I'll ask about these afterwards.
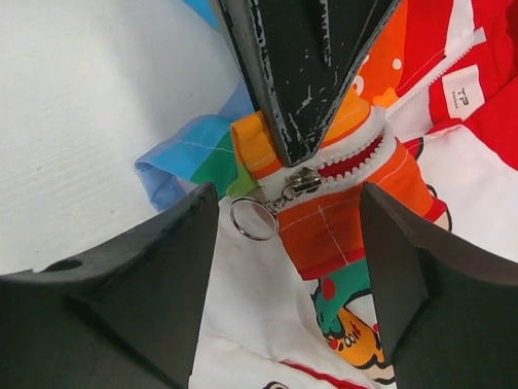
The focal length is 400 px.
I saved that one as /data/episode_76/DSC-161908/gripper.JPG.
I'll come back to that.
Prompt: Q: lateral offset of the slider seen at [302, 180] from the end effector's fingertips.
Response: right 0.2 in

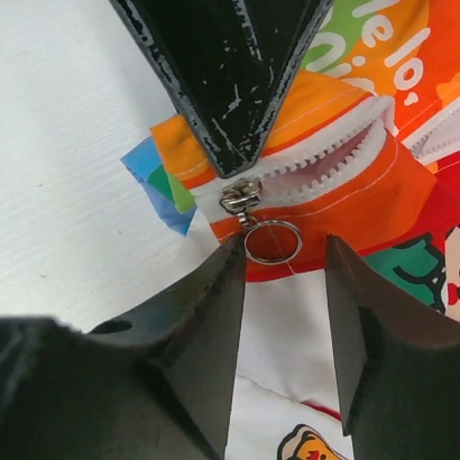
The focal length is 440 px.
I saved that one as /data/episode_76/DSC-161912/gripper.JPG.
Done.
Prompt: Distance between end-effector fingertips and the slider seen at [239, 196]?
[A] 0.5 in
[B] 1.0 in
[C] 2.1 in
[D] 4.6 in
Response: [B] 1.0 in

